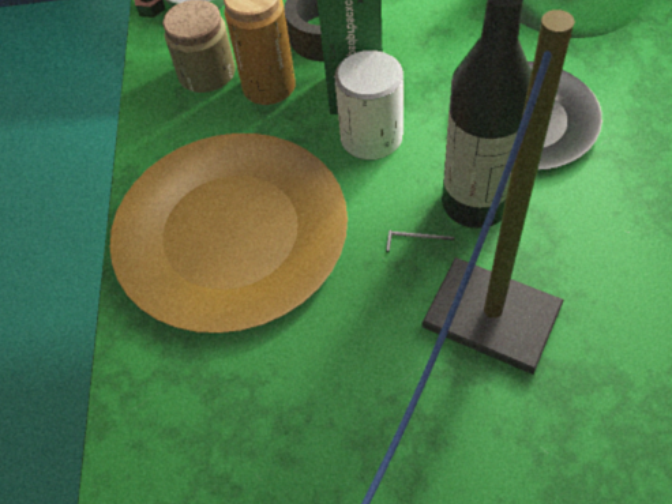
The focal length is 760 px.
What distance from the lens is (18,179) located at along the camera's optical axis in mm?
1819

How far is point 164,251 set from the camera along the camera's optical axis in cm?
83.9

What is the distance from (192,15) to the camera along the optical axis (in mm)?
910

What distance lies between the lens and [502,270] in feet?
2.226

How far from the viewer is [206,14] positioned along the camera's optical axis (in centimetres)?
90.9

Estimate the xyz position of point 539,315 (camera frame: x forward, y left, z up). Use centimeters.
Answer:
(75.5, -20.1, -6.3)

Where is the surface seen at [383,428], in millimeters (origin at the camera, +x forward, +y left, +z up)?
(720, -45, -166)

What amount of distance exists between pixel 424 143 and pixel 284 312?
0.278 m

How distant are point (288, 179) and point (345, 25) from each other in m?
0.185

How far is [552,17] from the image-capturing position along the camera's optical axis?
451 millimetres

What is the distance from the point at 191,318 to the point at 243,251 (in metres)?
0.098

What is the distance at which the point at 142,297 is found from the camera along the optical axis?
797 mm

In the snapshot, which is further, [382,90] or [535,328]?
[382,90]

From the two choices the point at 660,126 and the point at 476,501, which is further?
the point at 660,126

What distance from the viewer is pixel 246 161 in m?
0.893

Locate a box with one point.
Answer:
[348,6]

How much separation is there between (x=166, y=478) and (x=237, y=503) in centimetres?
7.2

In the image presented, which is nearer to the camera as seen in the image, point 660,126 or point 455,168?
point 455,168
